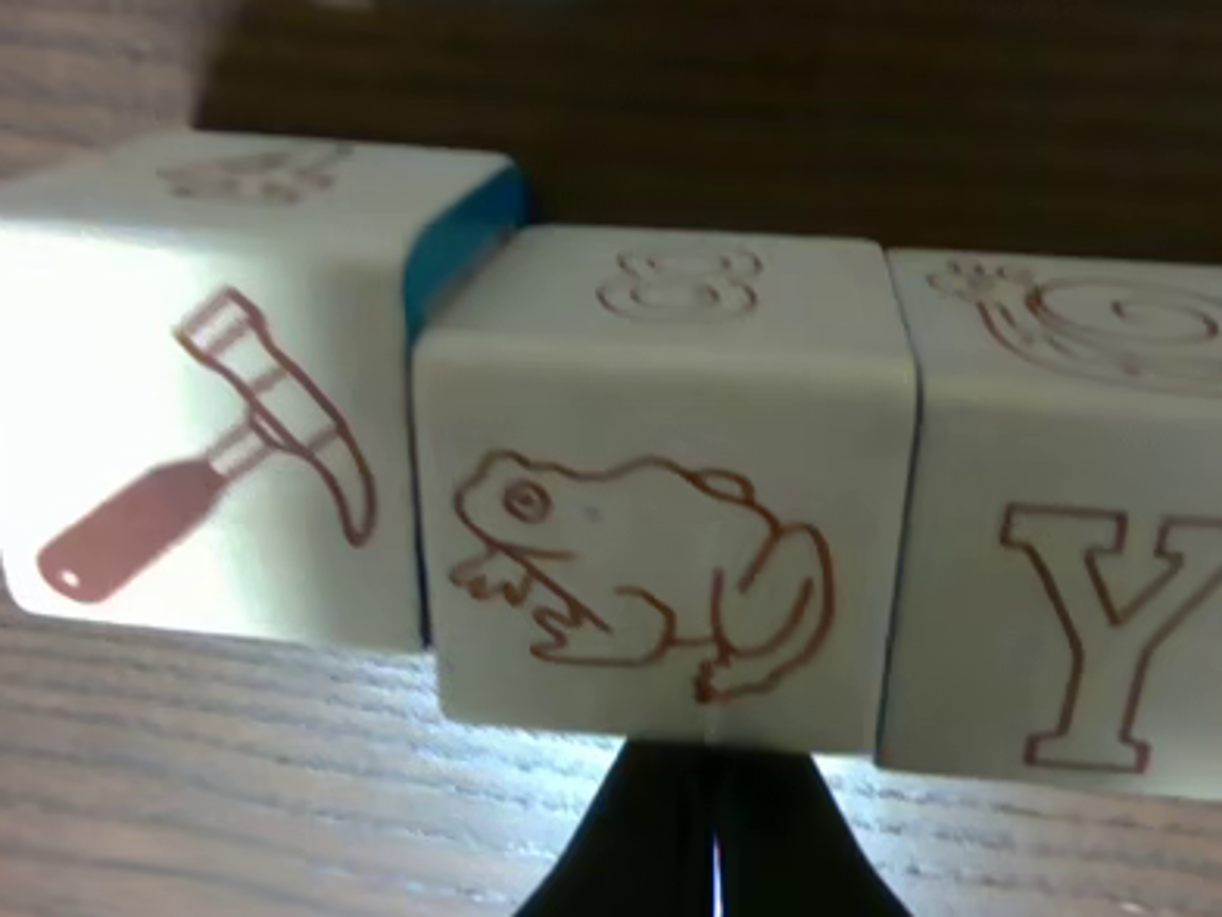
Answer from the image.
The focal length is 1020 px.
**If someone pokes the right side of the white-faced block @ (665, 397) from the camera's perspective, does it slide farther or closer with respect to the pale block @ (1179, 466)?**
farther

**Which direction word would guide someone correctly about where the pale block @ (1179, 466) is relative to the white-faced block @ (665, 397), right or left?**
right

